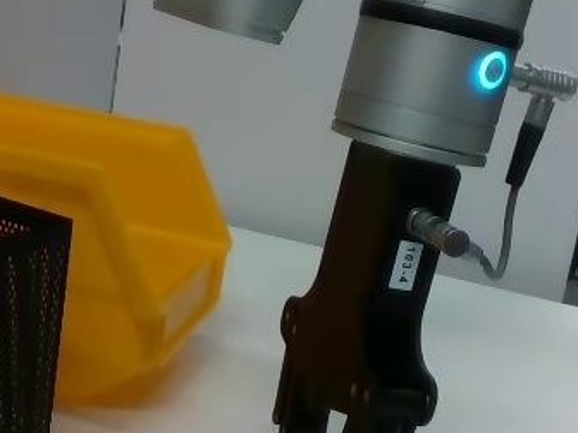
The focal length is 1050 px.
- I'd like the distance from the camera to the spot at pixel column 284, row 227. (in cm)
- ~89 centimetres
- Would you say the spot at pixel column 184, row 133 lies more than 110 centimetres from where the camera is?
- nope
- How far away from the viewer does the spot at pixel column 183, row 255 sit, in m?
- ~0.58 metres
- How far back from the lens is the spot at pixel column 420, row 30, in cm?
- ~33 centimetres
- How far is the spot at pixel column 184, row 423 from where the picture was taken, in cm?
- ~50 centimetres
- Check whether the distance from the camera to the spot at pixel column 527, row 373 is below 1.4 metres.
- yep
